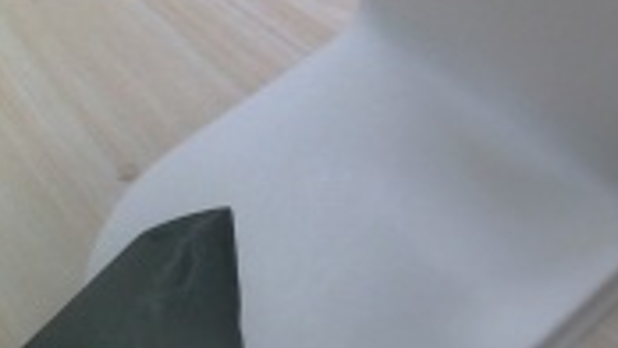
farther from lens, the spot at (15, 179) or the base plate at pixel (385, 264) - the spot at (15, 179)
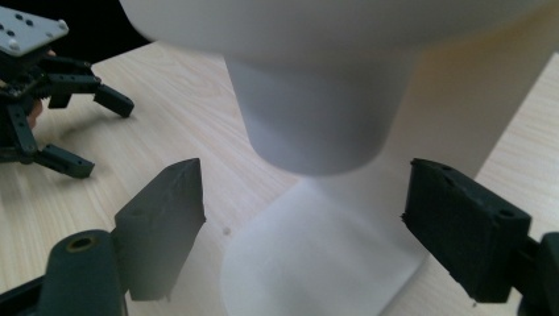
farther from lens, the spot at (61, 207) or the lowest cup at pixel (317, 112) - the spot at (61, 207)
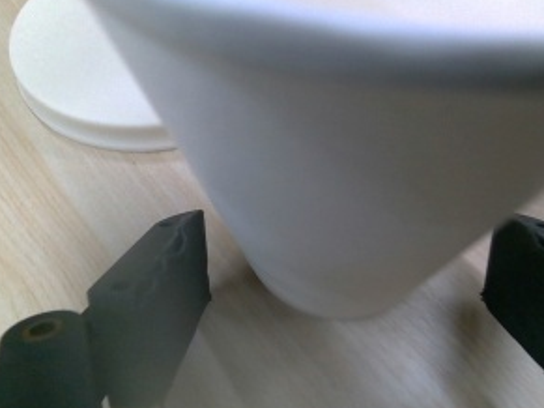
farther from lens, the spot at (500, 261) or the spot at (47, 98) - the spot at (47, 98)
